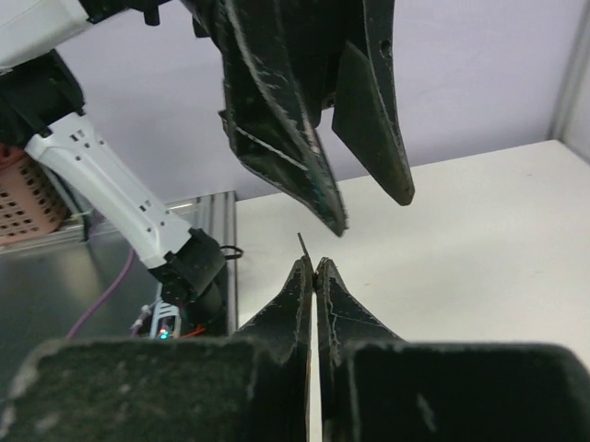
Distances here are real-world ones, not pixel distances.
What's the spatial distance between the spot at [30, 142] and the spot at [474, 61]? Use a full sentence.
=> The spot at [30, 142] and the spot at [474, 61] are 28.5 in apart.
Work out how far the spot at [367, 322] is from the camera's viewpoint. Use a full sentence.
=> The spot at [367, 322] sits 3.4 in from the camera.
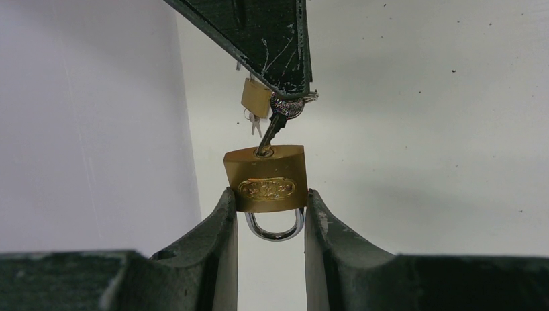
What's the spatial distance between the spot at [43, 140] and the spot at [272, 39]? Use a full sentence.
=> The spot at [43, 140] and the spot at [272, 39] are 26.0 in apart.
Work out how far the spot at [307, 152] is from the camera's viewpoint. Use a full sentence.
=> The spot at [307, 152] sits 18.2 in from the camera.
